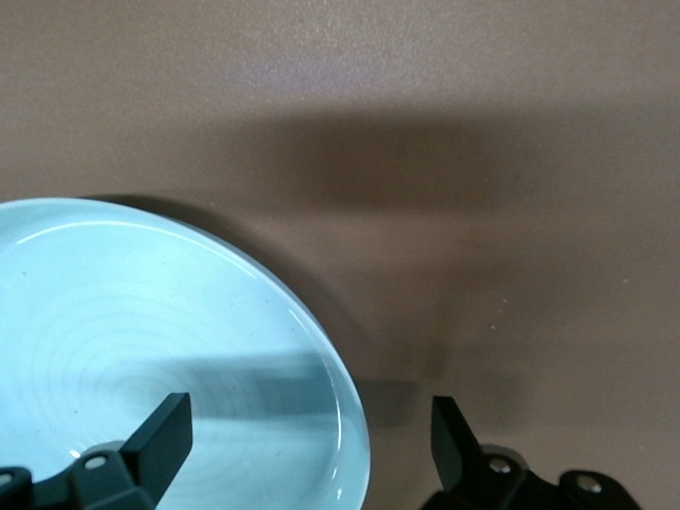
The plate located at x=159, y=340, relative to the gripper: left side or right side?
My answer: left.

